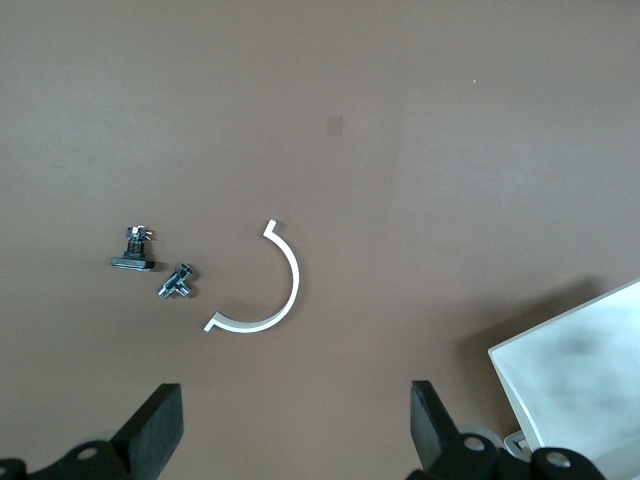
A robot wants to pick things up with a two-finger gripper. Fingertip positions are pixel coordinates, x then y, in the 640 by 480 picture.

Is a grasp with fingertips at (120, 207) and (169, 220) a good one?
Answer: No

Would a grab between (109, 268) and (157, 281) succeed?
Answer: No

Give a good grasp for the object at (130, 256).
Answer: [[132, 218], [141, 275]]

